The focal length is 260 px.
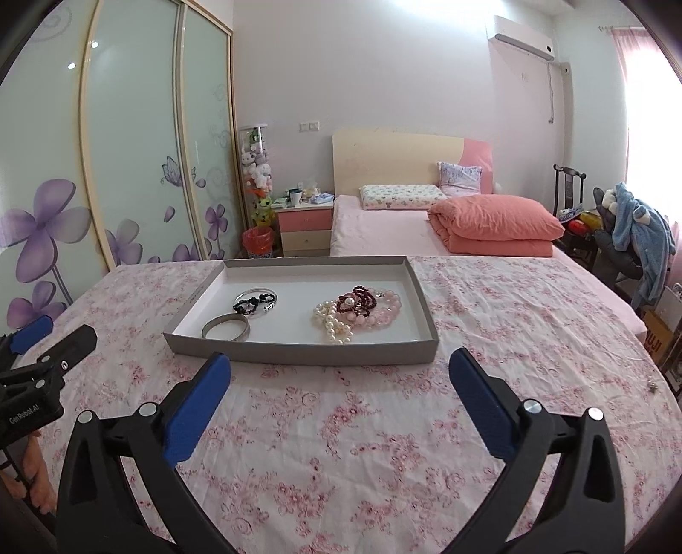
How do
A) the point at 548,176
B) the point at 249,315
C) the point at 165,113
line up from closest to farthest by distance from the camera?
1. the point at 249,315
2. the point at 165,113
3. the point at 548,176

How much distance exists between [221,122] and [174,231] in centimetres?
109.7

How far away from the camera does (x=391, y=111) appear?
192.9 centimetres

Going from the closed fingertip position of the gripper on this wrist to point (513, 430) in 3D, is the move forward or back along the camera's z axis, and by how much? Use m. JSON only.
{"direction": "back", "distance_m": 0.075}

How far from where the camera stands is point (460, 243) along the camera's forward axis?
1.19 metres

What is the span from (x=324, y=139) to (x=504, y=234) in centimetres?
168.0

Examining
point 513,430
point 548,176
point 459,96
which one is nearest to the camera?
point 513,430

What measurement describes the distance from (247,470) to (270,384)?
10.0cm

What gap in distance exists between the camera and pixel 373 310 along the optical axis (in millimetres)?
354

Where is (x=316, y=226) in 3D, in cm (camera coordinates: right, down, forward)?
(-19.8, -40.3, 208.5)

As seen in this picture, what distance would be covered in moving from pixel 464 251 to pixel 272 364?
1.18 m

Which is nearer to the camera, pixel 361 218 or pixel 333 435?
pixel 333 435

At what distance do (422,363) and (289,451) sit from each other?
0.17 meters

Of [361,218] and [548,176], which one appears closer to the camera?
[361,218]

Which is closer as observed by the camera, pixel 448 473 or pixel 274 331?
pixel 448 473

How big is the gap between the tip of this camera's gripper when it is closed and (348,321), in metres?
0.20

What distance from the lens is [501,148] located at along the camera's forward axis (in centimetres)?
200.2

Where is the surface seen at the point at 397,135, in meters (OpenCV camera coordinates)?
(0.489, -1.210, 1.987)

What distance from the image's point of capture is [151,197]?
1.10 m

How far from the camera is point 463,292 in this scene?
1.260ft

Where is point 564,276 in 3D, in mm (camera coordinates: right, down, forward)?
(469, 0, 404)

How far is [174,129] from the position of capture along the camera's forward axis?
1192mm

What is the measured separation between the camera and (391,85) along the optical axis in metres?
1.81

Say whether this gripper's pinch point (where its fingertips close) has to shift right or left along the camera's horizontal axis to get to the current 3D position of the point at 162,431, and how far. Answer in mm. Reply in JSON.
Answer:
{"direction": "left", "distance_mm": 54}

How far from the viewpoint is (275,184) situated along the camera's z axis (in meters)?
2.26

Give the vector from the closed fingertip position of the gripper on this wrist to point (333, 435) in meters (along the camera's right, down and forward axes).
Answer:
(-0.008, 0.102, 0.070)

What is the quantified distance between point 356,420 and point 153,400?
0.22 metres
